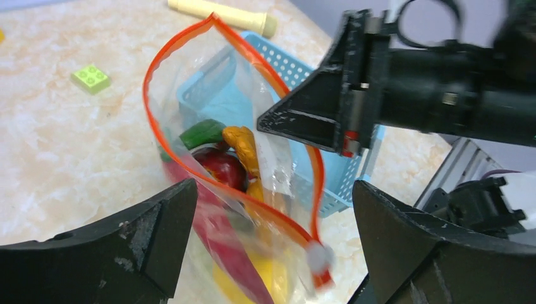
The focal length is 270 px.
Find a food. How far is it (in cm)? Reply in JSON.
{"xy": [218, 161], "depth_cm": 25.3}
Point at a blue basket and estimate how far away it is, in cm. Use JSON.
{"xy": [211, 83], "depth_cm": 44.3}
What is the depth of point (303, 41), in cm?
66.3
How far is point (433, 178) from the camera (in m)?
0.57
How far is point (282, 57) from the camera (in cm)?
48.8
